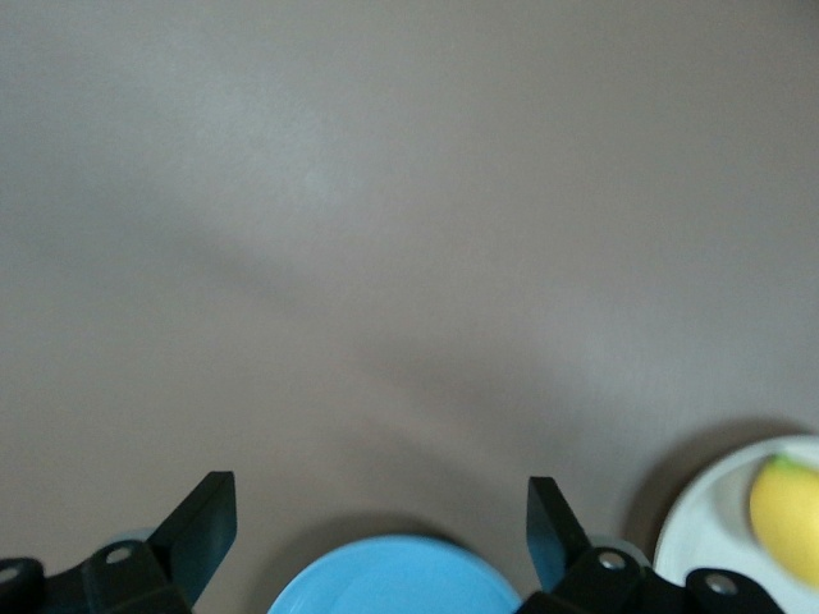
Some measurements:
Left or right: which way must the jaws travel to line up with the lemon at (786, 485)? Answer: right
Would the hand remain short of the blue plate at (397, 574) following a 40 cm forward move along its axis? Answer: no
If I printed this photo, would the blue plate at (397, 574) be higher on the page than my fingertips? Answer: no
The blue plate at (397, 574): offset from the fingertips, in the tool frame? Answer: left 0.1 in, down 5.7 in, forward 7.2 in
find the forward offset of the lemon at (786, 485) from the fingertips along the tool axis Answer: 5.9 in
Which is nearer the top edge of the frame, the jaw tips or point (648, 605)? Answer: the jaw tips
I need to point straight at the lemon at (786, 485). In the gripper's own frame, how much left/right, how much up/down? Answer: right 9.9 in, down 2.5 in
